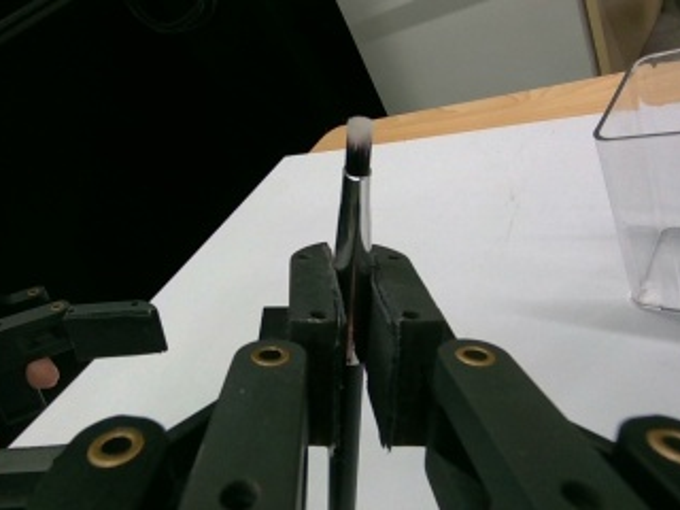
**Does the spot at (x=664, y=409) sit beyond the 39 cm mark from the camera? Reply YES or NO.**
NO.

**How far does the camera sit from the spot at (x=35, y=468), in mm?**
Approximately 120 mm.

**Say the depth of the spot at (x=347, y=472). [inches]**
Approximately 3.6 in.

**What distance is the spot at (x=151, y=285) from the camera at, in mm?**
Approximately 1290 mm.

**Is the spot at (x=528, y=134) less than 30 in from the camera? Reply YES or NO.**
YES.

